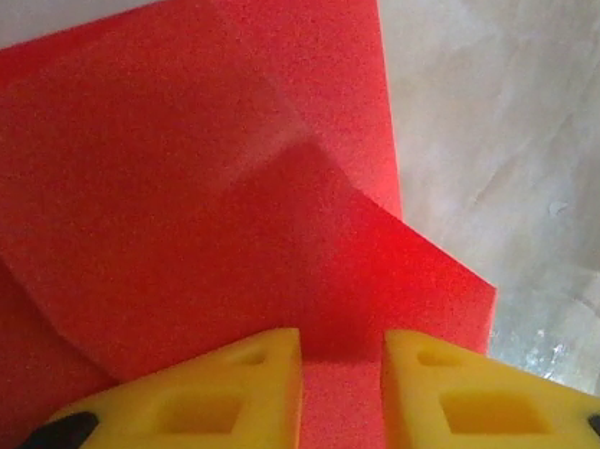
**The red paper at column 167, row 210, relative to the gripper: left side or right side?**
left

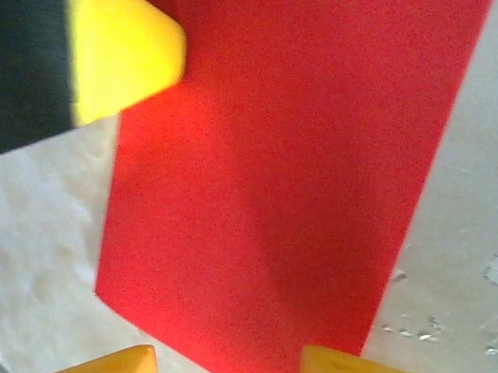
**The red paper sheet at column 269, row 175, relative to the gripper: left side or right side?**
right

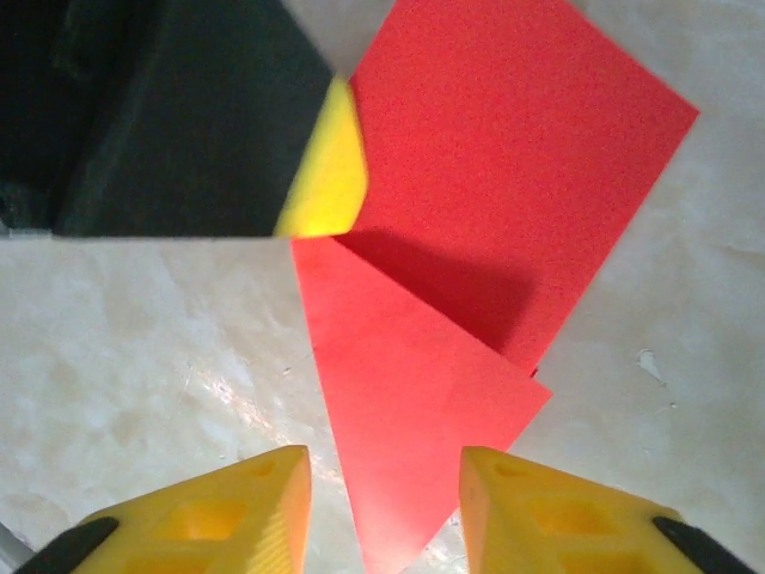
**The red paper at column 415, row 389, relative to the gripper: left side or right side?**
right

